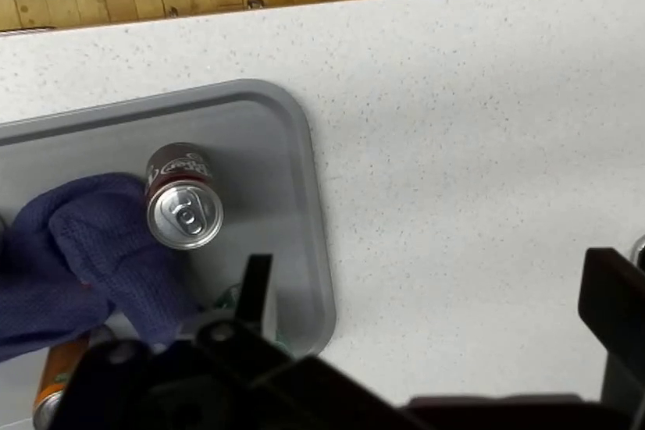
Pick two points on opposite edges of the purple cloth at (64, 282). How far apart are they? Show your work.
Actual span ≈ 13.1 cm
Edges: (50, 190), (73, 338)
Span in pixels = √((73 − 50)² + (338 − 190)²) = 150 px
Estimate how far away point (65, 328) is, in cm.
50.7
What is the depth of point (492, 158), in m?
0.59
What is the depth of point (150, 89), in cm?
47.9
